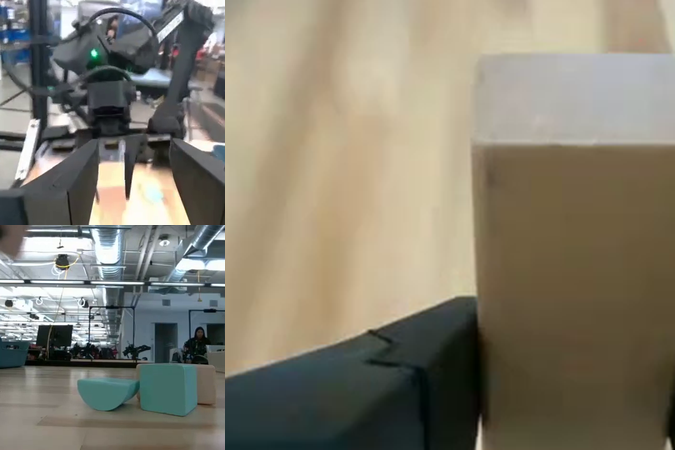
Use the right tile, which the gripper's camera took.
Prompt: hey which is further back, the pale tan wood block seen at (597, 196) or the spot at pixel (317, 17)
Response: Seen from the camera, of the pale tan wood block seen at (597, 196) and the spot at pixel (317, 17) the further one is the spot at pixel (317, 17).

Prompt: hey which is further back, the spot at pixel (348, 236) or the spot at pixel (660, 288)
Response: Seen from the camera, of the spot at pixel (348, 236) and the spot at pixel (660, 288) the further one is the spot at pixel (348, 236).

Prompt: hey which is further back, the spot at pixel (329, 92) or the spot at pixel (344, 273)
Response: Seen from the camera, of the spot at pixel (329, 92) and the spot at pixel (344, 273) the further one is the spot at pixel (329, 92).

